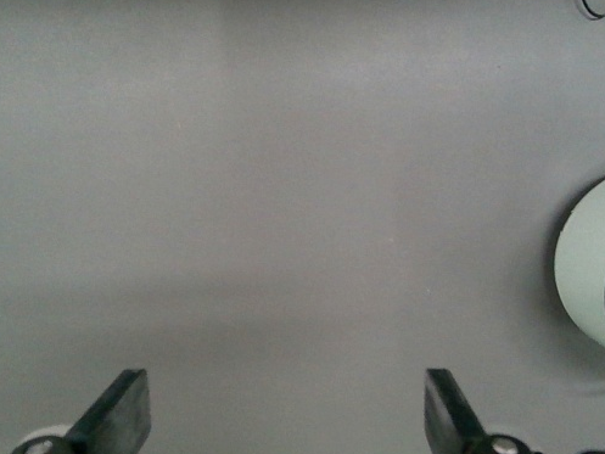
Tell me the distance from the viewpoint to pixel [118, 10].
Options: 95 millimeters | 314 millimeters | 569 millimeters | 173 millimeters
569 millimeters
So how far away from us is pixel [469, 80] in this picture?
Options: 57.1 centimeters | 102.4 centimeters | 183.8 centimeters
57.1 centimeters
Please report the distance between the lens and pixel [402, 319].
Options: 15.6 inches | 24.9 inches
24.9 inches
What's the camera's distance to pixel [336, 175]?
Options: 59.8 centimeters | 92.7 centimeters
59.8 centimeters
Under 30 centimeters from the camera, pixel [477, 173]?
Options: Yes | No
No
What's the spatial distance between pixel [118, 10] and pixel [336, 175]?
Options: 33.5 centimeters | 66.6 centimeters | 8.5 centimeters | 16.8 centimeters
33.5 centimeters
